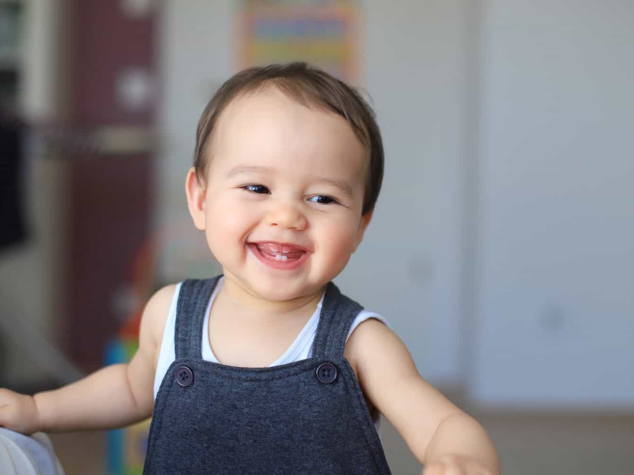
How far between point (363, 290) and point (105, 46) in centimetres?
167

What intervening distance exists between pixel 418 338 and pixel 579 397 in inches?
29.9

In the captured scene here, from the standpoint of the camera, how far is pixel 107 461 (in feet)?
6.74

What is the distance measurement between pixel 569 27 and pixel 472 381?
1486 mm

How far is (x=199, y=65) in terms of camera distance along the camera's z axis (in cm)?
349

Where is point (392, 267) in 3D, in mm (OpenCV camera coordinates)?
(347, 139, 3502)

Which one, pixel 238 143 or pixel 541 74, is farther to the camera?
pixel 541 74

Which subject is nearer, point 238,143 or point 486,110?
point 238,143

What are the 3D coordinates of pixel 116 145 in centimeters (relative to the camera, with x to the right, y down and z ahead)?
(-84, -39, 317)

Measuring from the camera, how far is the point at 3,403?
73 cm

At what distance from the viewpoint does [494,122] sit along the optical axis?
308 centimetres

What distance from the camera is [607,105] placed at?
3.04 metres

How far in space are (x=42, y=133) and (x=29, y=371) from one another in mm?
1168

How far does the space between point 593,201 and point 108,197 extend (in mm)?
2183

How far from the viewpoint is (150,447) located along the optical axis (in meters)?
0.74

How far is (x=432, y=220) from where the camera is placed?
350 cm

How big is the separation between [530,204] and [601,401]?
83cm

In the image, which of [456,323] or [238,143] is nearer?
[238,143]

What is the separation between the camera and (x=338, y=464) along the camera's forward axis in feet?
2.28

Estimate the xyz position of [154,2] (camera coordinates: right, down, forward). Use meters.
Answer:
(-0.75, -1.09, 3.53)

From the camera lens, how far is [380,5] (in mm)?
3446
